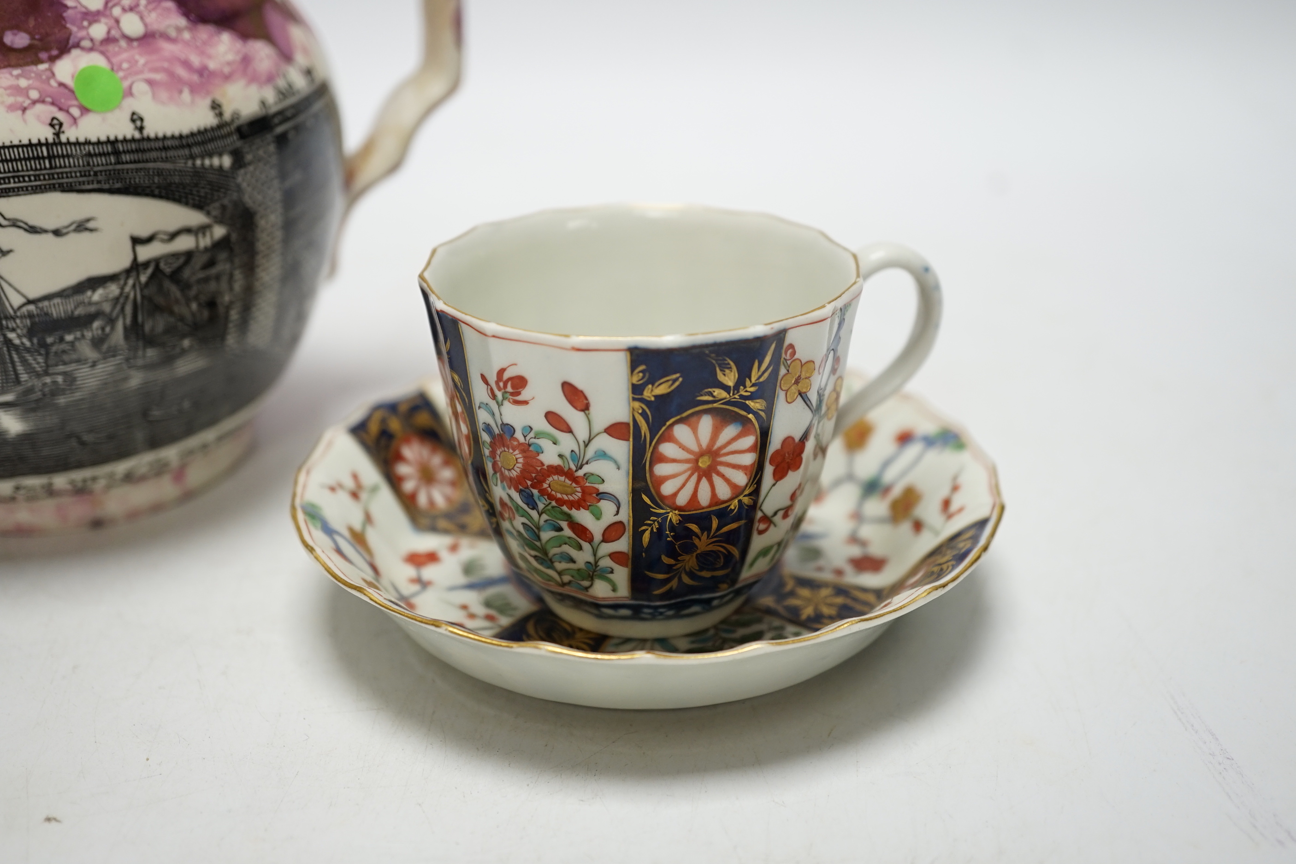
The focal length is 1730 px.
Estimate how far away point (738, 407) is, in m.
0.278
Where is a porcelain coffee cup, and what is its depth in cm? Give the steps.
Pixel: (653, 395)
Edges: (475, 488), (922, 259)
Size in pixels = √((922 − 475)² + (488 − 259)²) = 502 px
Actual size ≈ 8.5 cm
Distance from the camera = focal length × actual size ÷ size in pixels = 1730 × 8.5 ÷ 502 = 29.3 cm
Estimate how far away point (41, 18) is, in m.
0.300
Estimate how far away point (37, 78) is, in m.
0.298
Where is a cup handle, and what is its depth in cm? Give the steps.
Pixel: (915, 336)
Edges: (840, 433), (915, 253)
Size in pixels = √((915 − 840)² + (433 − 253)²) = 195 px
Actual size ≈ 3.5 cm
Distance from the camera = focal length × actual size ÷ size in pixels = 1730 × 3.5 ÷ 195 = 31.1 cm
